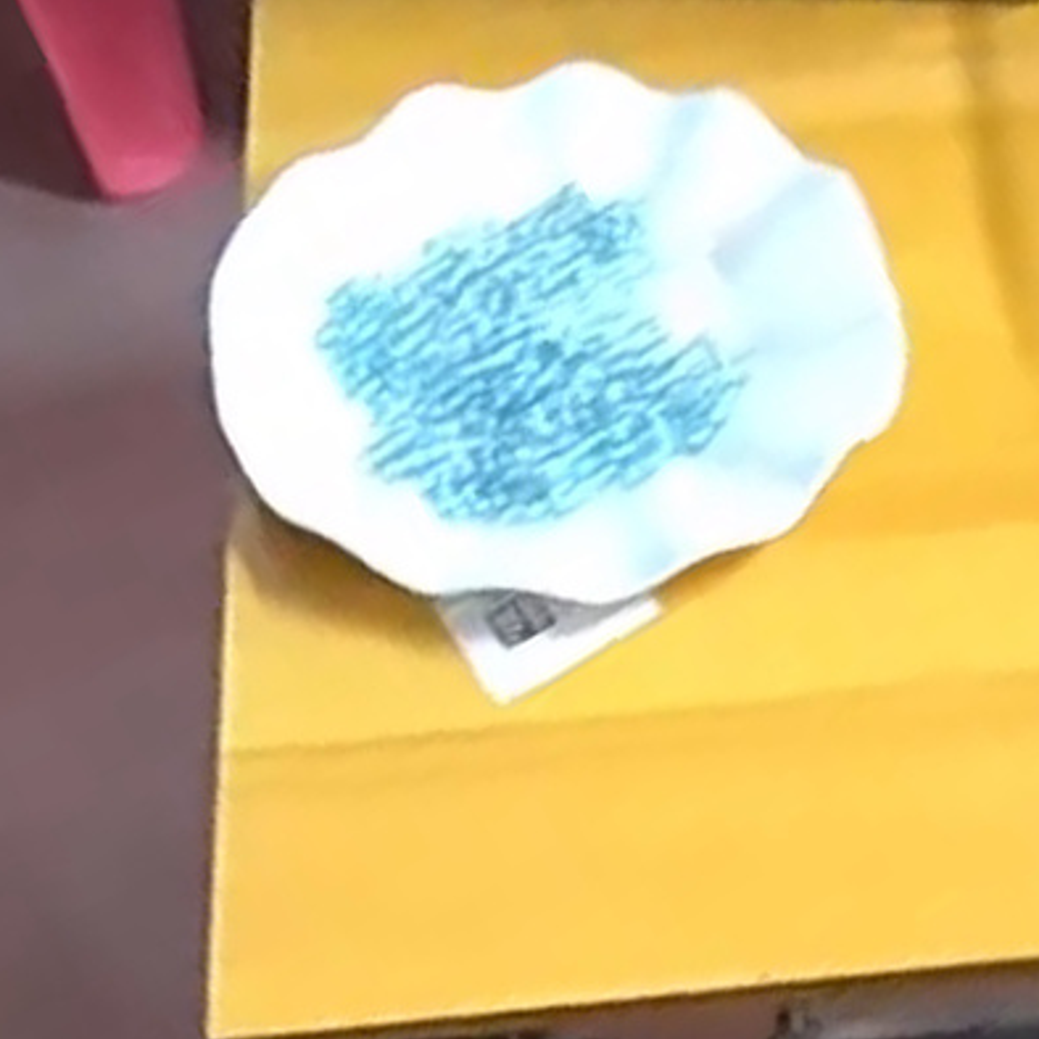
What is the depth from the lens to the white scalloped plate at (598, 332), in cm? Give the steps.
Opposite edges: (206, 332), (906, 332)
True size parallel to the image plane: about 19.7 cm
Size in pixels = 906 - 206 = 700 px
Focal length: about 2030 px
Distance from the camera = focal length * true size / size in pixels = 2030 * 19.7 / 700 = 57.1 cm
